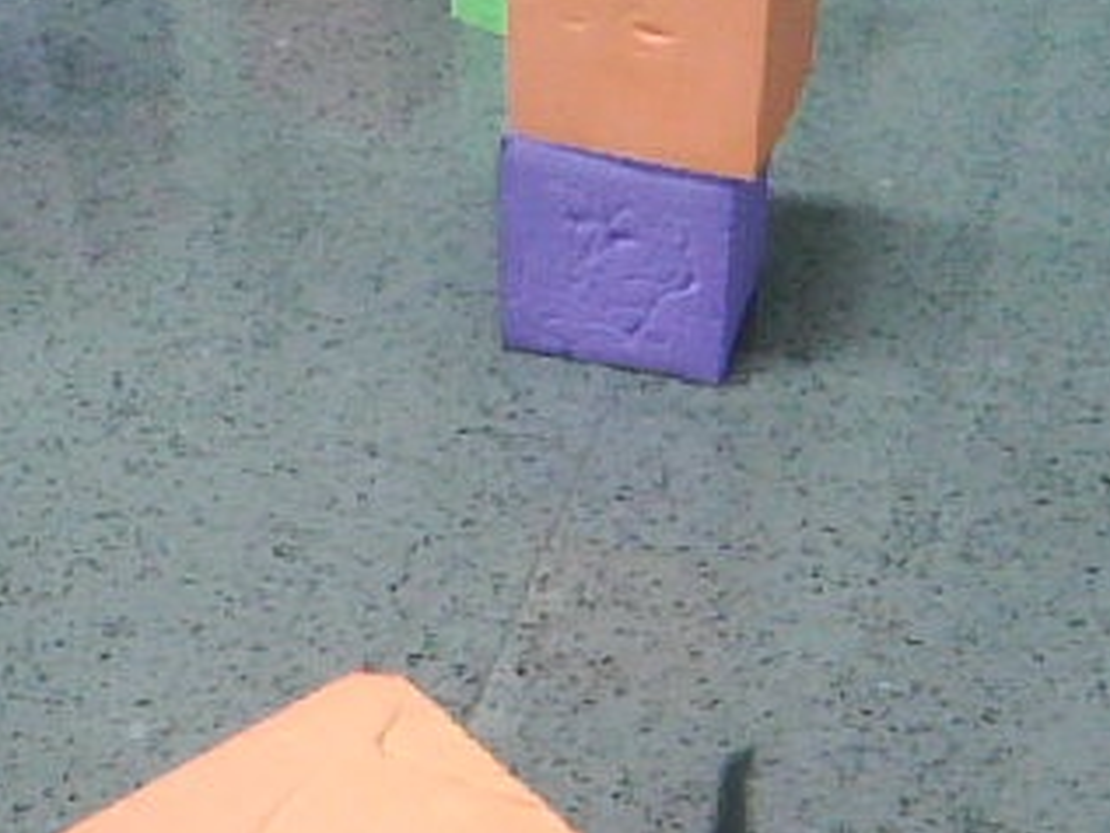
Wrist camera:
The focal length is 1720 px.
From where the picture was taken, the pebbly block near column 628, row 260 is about 42.0 cm away.
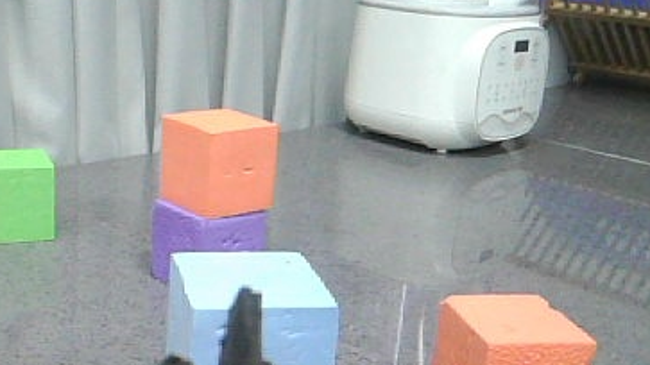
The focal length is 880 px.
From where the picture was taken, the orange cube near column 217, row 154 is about 58.9 cm away.
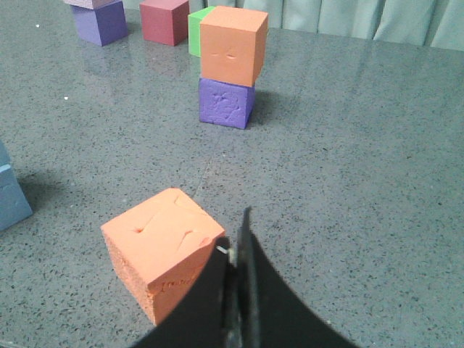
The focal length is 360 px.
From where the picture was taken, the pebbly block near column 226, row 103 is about 42.1 cm away.
